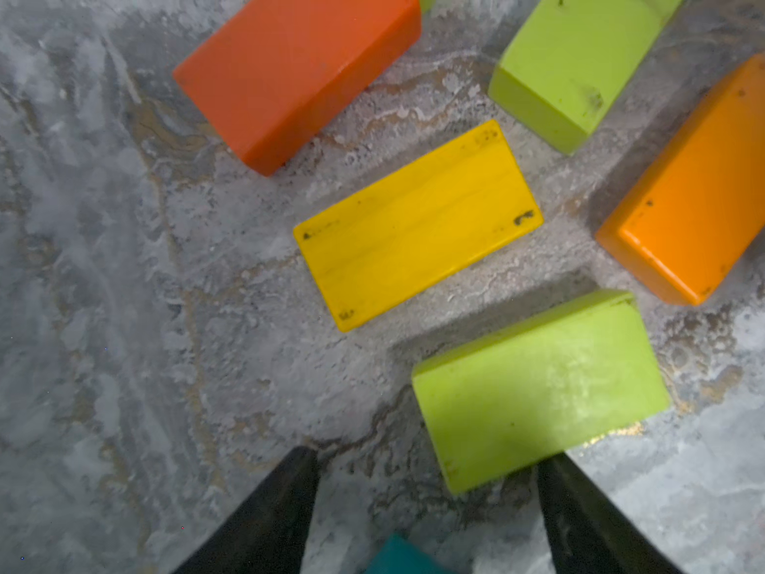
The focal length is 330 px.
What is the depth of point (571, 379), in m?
0.082
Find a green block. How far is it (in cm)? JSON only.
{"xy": [541, 388], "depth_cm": 8.2}
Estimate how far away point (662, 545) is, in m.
0.096
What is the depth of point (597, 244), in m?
0.096
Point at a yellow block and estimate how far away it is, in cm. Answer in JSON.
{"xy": [418, 225], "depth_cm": 8.2}
